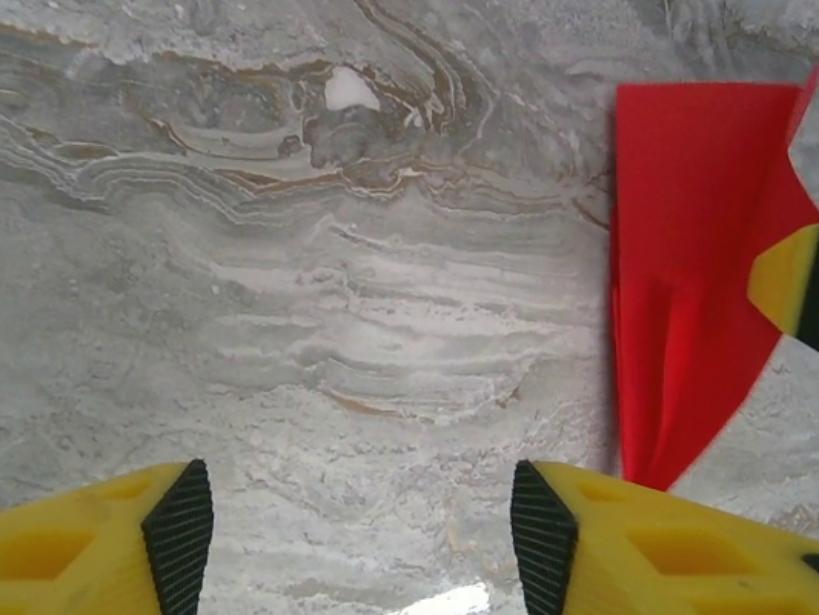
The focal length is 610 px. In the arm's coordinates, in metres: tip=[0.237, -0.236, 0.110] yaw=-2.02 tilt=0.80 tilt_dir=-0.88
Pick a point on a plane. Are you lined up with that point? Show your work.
Plane: at (692, 283)
Spot straight below the gripper: (232, 464)
Gap right in the image ≈ 0.186 m
Gap up in the image ≈ 0.070 m
Image right, in the arm's axes = (cos(yaw), sin(yaw)) = (cos(-2.02), sin(-2.02)) = (-0.434, -0.901)
Image up, in the arm's axes = (-sin(yaw), cos(yaw)) = (0.901, -0.434)
Move = gap right × image right + gap up × image up = 0.186 × (-0.434, -0.901) + 0.070 × (0.901, -0.434) = (-0.018, -0.198) m
Goal = tip + move = (0.237, -0.236) + (-0.018, -0.198) = (0.219, -0.434) m
Length of the move = √((-0.018)² + (-0.198)²) = 0.199 m
Lined up (within 0.02 m)? 0.199 ≥ 0.02, so no
